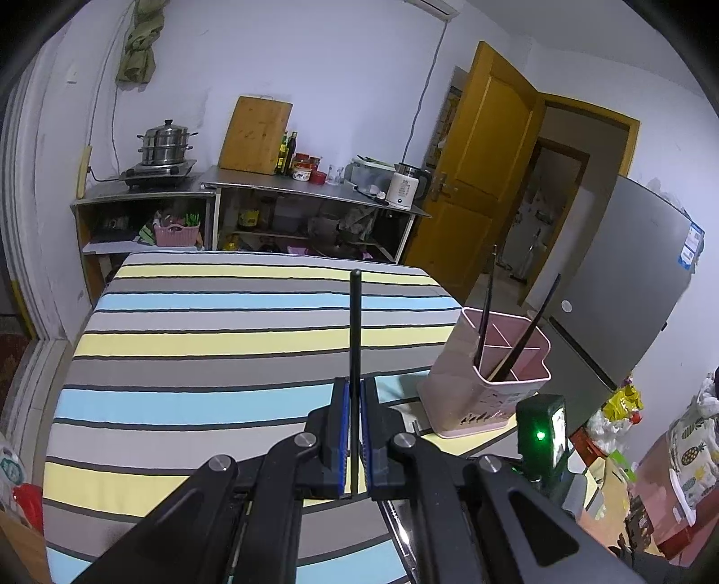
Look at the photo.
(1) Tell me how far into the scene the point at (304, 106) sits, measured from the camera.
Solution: About 4.0 ft
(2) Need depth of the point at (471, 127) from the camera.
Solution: About 4.1 ft
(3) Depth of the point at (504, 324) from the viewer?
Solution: About 1.1 ft
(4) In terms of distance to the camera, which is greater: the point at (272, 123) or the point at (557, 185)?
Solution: The point at (557, 185)
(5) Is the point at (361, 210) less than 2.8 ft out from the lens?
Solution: No
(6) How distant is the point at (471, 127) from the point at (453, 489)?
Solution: About 5.8 ft
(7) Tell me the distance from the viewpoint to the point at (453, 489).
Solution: About 0.2 ft
